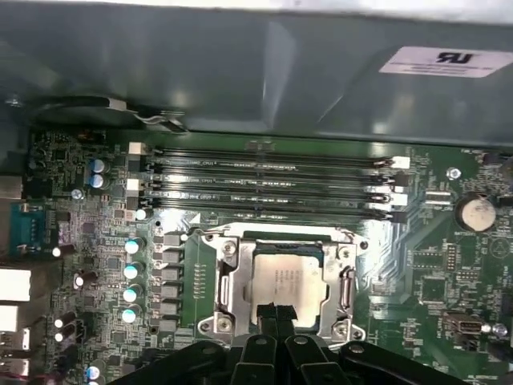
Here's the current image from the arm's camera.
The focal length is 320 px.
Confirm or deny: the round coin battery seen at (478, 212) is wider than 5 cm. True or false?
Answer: false
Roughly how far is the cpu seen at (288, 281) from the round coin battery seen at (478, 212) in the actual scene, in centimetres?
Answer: 12.2 cm
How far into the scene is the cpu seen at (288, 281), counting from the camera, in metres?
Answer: 0.189 m
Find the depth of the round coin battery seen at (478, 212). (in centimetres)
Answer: 18.9 cm
